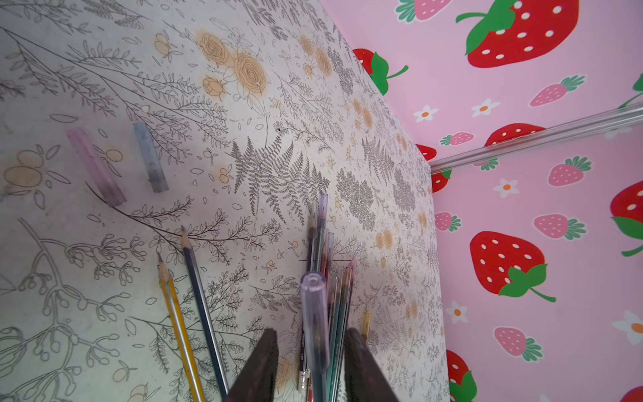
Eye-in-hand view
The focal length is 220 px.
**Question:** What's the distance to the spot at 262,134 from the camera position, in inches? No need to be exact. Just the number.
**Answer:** 10

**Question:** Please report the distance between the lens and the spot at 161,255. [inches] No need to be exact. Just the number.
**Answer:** 6

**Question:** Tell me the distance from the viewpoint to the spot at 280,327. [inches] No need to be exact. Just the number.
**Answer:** 9

